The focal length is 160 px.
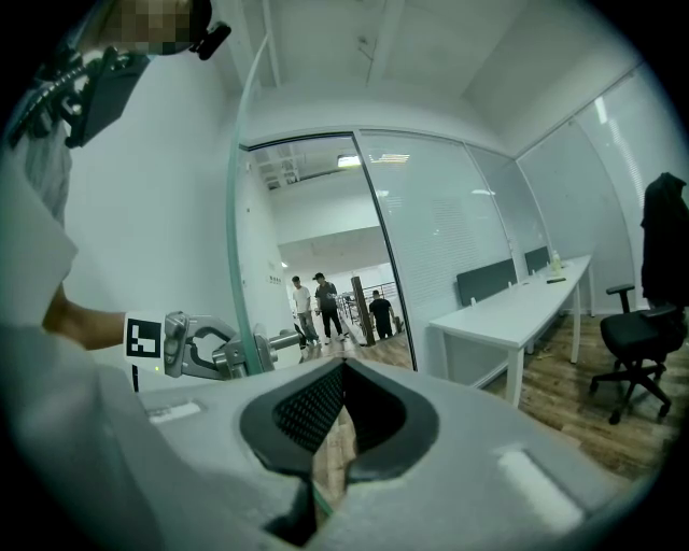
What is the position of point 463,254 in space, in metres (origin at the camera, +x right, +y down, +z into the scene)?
(0.839, -0.136, 1.006)

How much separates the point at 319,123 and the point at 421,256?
1276 mm

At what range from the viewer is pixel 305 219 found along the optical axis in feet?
8.54

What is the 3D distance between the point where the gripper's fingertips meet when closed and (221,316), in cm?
85.1

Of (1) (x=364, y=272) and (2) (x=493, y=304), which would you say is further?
(1) (x=364, y=272)

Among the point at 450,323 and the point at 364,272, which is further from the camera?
the point at 364,272

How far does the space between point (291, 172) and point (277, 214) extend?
2.443 ft

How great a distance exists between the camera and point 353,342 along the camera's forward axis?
284.1cm

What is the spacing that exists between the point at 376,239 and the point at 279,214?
1.85 metres

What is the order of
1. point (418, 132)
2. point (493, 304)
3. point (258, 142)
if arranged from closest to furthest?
point (493, 304) → point (258, 142) → point (418, 132)

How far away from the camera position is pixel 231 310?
0.78 m

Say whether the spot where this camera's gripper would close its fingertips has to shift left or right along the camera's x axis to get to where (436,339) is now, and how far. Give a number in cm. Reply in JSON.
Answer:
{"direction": "right", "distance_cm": 57.7}

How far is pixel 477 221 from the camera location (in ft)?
3.48

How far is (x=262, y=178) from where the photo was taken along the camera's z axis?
7.055 feet

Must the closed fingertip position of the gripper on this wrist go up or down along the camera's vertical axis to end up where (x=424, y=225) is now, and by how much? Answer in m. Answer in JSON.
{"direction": "up", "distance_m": 0.372}

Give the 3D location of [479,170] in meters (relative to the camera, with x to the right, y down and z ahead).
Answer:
(1.292, -0.997, 1.140)

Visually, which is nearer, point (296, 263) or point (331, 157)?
point (331, 157)

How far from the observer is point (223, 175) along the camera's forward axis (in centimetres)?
83.6

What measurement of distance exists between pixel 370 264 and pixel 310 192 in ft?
5.66

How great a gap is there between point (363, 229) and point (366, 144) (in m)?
1.75

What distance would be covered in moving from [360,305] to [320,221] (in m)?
1.54

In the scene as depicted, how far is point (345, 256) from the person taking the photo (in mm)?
3016

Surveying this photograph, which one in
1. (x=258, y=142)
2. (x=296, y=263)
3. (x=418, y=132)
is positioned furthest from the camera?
(x=296, y=263)

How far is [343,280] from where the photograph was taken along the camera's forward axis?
2.99m

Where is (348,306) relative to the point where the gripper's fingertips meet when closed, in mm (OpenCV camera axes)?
(51, 560, 2887)

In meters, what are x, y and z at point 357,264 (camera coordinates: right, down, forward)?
(0.226, -0.175, 3.028)

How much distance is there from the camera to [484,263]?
40.30 inches
